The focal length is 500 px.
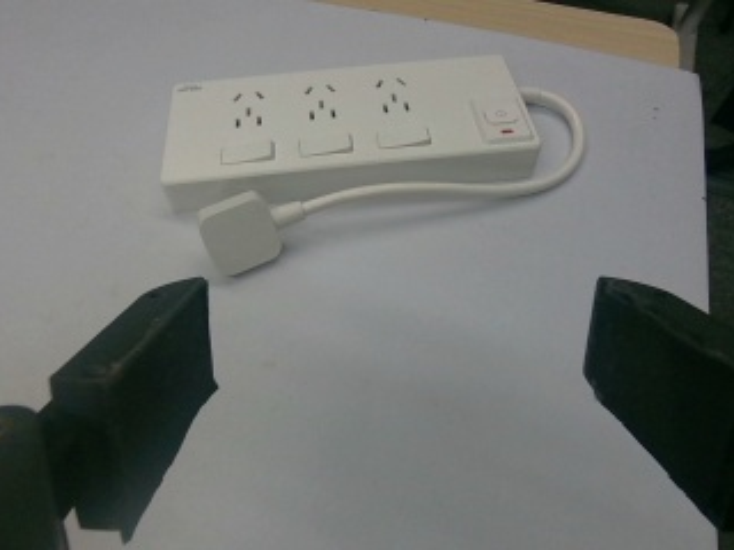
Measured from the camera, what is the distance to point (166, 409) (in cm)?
7.8

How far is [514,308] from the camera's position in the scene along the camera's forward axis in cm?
25.1

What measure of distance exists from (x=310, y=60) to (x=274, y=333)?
221mm

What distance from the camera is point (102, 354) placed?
0.069 meters

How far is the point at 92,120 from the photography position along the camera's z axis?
0.330 metres

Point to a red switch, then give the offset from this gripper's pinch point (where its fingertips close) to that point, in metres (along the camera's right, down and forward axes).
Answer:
(503, 120), offset (0.072, -0.095, 0.174)

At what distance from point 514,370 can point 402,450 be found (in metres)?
0.065

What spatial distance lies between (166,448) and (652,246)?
0.891 ft

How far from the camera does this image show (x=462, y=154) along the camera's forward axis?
0.277 meters

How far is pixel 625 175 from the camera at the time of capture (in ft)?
0.983

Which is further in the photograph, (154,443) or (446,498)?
(446,498)

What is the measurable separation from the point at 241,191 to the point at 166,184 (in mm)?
41

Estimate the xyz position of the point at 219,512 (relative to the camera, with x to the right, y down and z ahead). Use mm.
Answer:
(-60, 96, 200)

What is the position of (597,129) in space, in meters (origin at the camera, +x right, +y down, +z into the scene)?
(0.147, -0.093, 0.321)

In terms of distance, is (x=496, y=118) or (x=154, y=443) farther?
(x=496, y=118)

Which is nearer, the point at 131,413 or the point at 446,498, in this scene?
the point at 131,413

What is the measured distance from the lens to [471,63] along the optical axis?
31.9 centimetres

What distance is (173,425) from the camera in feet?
0.264
